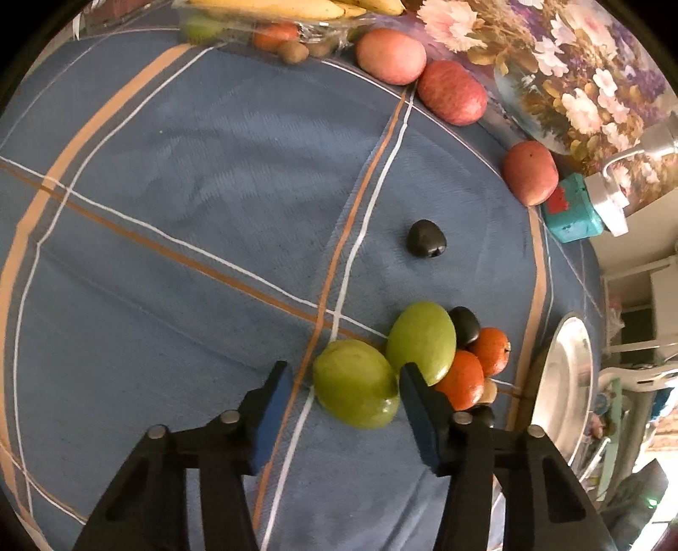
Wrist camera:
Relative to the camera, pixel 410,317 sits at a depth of 13.3 cm.
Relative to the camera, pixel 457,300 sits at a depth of 17.3 cm.
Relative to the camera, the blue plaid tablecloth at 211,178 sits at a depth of 12.1 cm.
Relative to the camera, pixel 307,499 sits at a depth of 11.5 cm.
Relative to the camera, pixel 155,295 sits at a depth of 10.4 cm.
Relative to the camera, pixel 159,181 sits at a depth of 10.9 cm.
